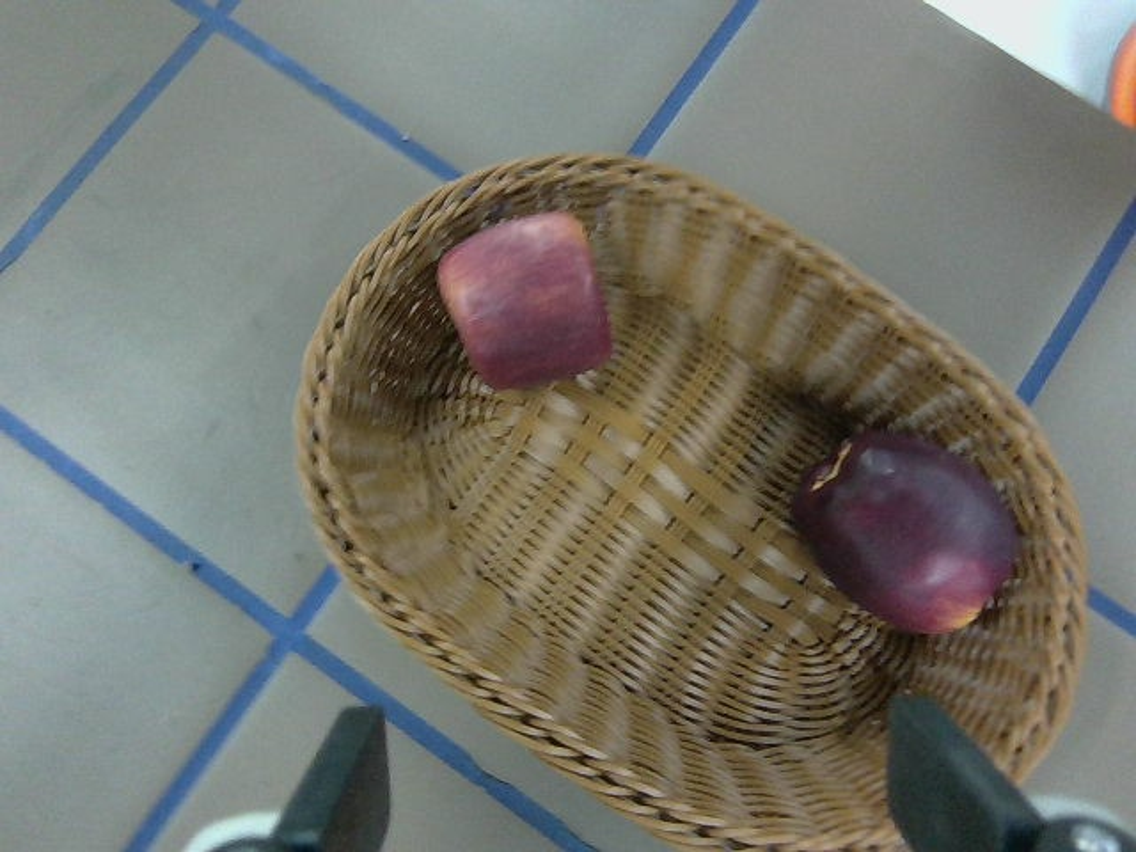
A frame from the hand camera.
To fit around the maroon apple at (519, 288), the fingers should spread 2.4 inches.
Measured in 3D, the distance from the maroon apple at (519, 288) to the dark fruit at (906, 524) is 7.2 inches.
The maroon apple at (519, 288) appears at a camera distance of 13.3 inches.
The dark fruit at (906, 524) sits 13.1 inches from the camera.
